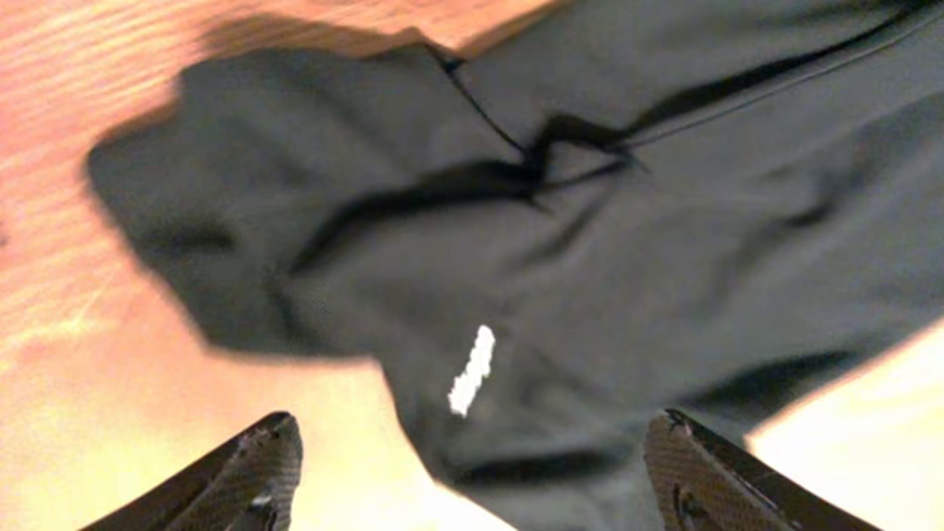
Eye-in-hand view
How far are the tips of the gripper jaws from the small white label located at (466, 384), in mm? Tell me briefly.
Roughly 189 mm.
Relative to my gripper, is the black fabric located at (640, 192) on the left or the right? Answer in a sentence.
It's right for the black fabric located at (640, 192).
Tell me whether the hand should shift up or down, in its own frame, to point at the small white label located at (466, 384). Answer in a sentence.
Move down.
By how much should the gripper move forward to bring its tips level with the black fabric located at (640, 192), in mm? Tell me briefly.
Still 182 mm.
